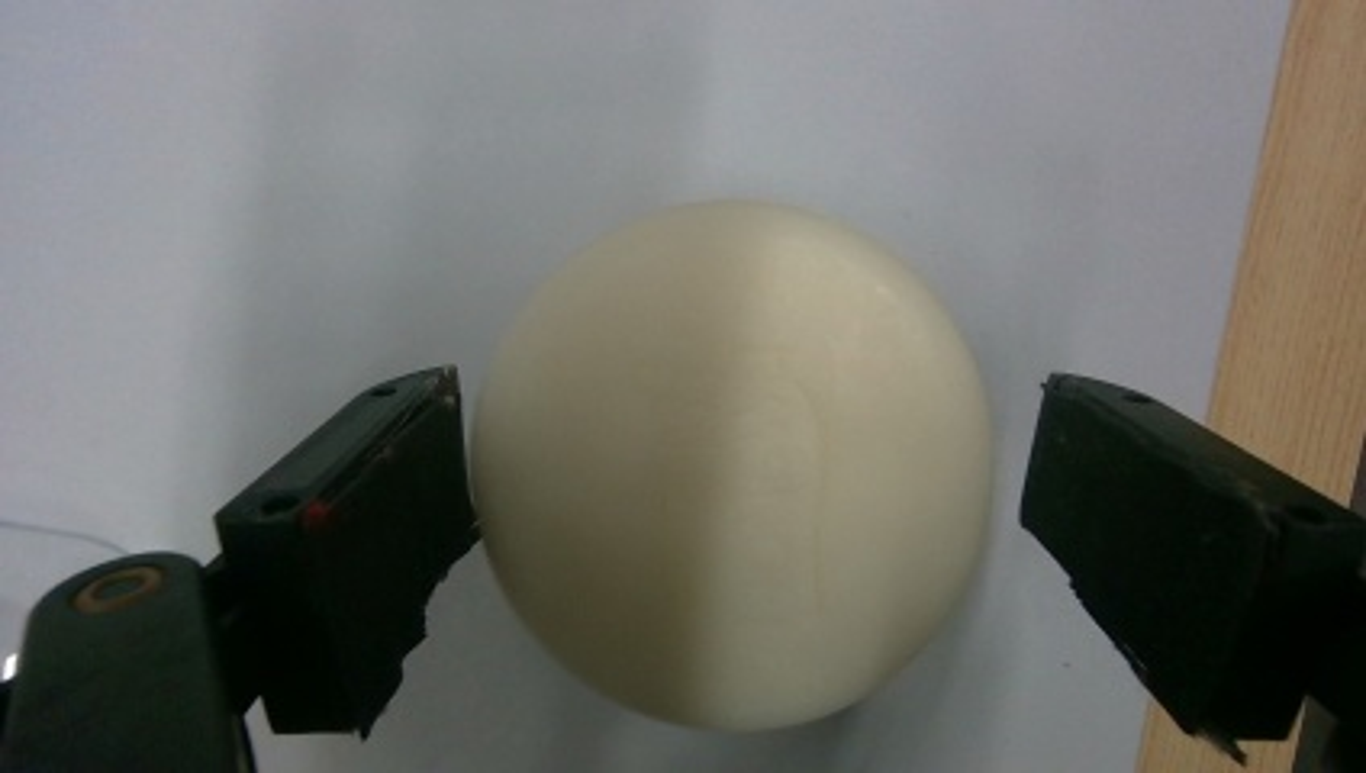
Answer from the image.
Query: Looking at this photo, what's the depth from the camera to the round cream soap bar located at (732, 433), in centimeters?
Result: 8.0 cm
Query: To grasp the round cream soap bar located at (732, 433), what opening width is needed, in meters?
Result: 0.059 m
